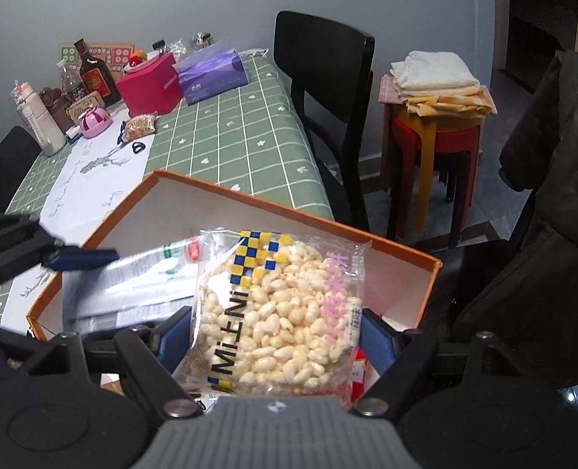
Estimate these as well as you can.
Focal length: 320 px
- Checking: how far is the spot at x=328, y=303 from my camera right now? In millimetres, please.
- Roughly 128 millimetres
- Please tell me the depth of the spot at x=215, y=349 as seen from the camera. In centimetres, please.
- Roughly 12.0 centimetres
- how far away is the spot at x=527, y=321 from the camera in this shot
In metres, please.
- Roughly 0.390 metres
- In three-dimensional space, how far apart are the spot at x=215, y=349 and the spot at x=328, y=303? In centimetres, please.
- Roughly 4.9 centimetres
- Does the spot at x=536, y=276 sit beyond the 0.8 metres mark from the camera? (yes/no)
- No
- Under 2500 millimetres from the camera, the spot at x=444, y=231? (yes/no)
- Yes
